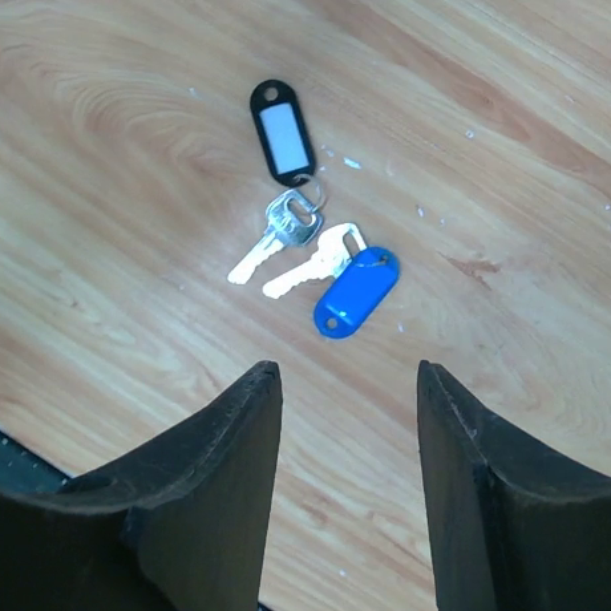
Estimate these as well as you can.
0.01 metres wide hole, the blue-tagged key near <360, 287> pass or not
True or false?
false
Roughly how long would you say the blue-tagged key near <360, 287> is?
approx. 0.049 metres
distance camera the blue-tagged key near <360, 287>
approx. 0.261 metres
